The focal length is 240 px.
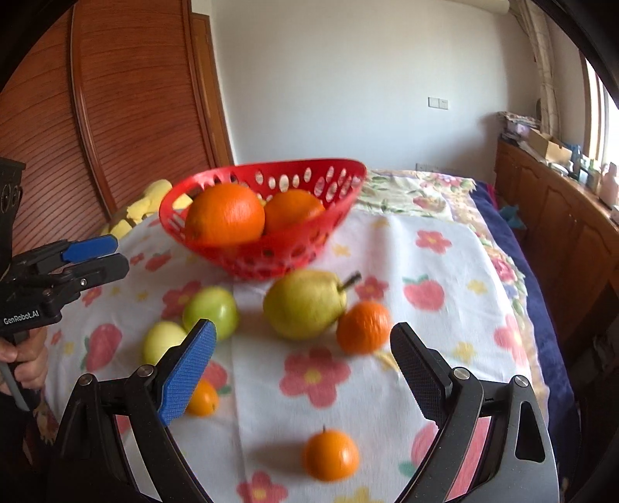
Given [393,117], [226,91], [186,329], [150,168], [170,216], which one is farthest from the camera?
[226,91]

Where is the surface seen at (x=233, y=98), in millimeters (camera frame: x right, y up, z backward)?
(-669, 1513, -1862)

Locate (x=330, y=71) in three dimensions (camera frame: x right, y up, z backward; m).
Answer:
(0.223, 1.497, -1.497)

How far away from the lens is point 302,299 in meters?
0.173

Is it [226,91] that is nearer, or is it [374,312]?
[374,312]

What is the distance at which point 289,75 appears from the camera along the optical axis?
160.3cm

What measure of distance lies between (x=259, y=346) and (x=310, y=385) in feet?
0.198

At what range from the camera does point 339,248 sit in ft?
0.996

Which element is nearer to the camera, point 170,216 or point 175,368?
point 175,368

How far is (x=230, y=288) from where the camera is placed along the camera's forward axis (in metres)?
0.267

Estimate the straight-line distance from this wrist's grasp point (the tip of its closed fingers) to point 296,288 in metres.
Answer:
0.051

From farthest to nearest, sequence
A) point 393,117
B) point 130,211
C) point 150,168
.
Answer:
1. point 393,117
2. point 150,168
3. point 130,211

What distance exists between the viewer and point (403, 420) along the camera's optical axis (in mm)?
133

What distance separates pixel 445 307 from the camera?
0.681 feet

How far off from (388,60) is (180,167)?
168.6 centimetres

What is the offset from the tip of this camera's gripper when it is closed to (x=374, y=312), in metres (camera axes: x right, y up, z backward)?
(0.051, -0.005, -0.039)

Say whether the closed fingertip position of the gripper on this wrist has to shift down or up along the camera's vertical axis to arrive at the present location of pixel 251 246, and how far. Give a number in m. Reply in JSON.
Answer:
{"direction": "up", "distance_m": 0.044}

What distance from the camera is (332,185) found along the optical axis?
0.316m

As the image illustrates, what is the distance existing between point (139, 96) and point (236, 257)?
106.5cm

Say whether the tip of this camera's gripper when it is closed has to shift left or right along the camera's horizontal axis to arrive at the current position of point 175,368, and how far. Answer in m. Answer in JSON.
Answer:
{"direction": "left", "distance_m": 0.047}

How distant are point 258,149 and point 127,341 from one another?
2.276 metres

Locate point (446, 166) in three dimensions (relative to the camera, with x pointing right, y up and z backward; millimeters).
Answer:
(1230, 771, -1683)

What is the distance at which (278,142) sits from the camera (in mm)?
2055

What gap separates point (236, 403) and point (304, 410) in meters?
0.055

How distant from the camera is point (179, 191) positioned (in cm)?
28.0

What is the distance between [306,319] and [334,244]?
15.8 cm
